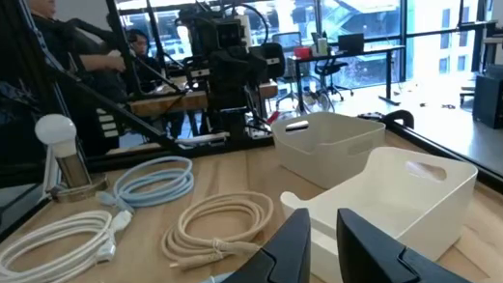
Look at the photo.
- the white plastic bin at pixel (323, 151) fingertip range (millimetres): 387
